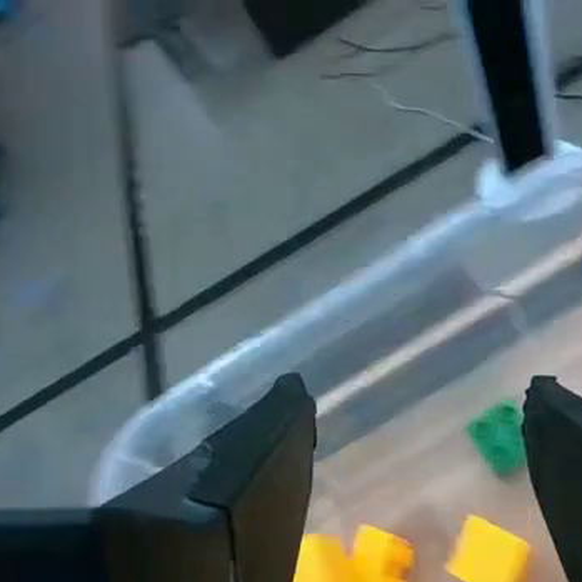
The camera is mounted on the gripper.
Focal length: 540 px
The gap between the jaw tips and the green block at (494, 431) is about 21.7 centimeters.
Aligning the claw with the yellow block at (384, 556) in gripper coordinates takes 0.4 centimeters to the left and 16.9 centimeters down.
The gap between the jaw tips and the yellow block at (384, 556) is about 21.2 centimeters.
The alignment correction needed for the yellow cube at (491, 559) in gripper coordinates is 4.7 centimeters to the right and 14.8 centimeters down.
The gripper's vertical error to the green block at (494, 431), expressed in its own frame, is 11.9 centimeters down.
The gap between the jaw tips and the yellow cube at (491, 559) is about 18.7 centimeters.
